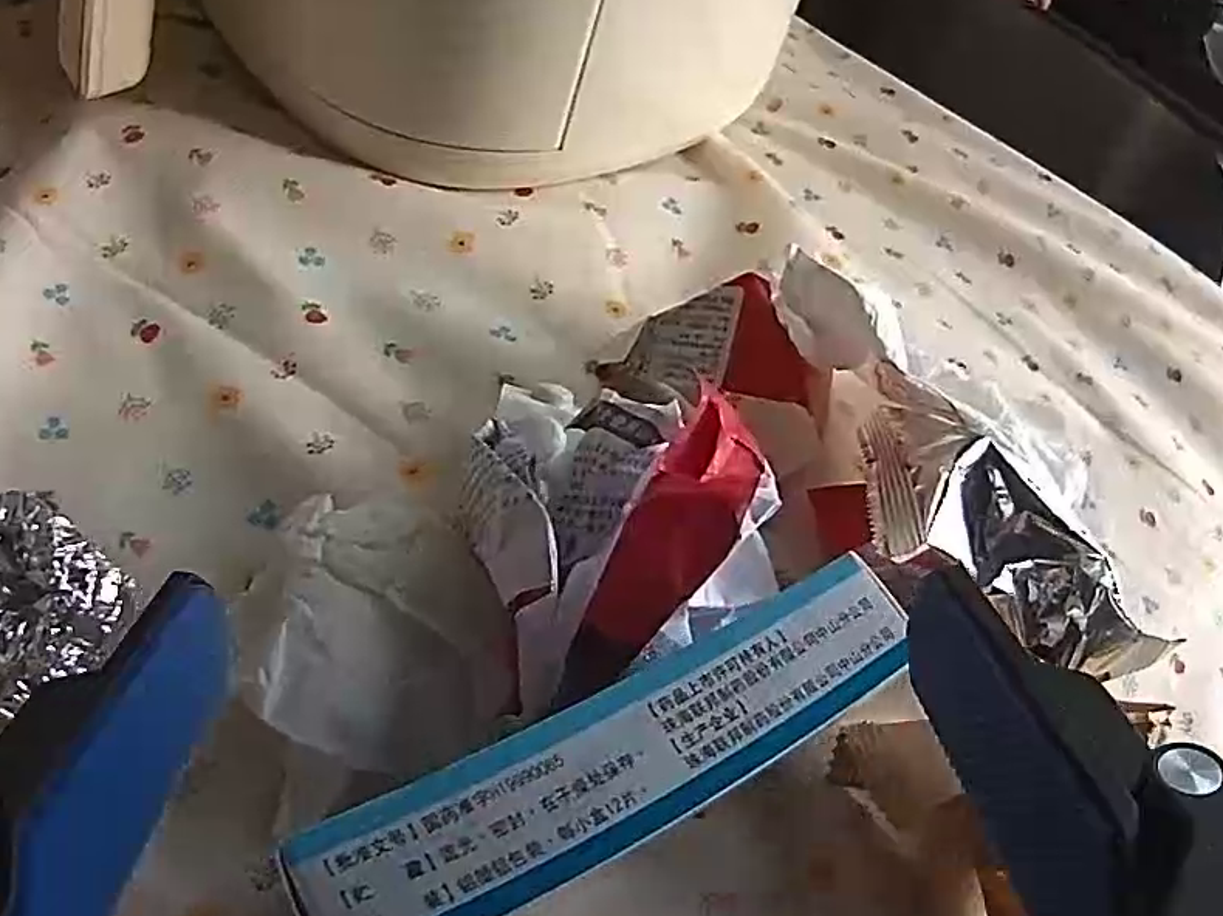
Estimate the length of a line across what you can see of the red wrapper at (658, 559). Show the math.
Real size ≈ 1.7 cm
Edges: (616, 535), (703, 585)
Size in pixels = sqrt((703 - 616)^2 + (585 - 535)^2) = 100 px
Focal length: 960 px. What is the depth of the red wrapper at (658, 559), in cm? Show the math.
Distance = focal length * real size / size in pixels = 960 * 1.7 / 100 = 16.3 cm
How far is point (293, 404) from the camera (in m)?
0.226
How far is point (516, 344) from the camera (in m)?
0.262
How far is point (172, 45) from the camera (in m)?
0.302
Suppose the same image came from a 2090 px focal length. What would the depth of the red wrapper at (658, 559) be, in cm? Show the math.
Distance = focal length * real size / size in pixels = 2090 * 1.7 / 100 = 35.5 cm
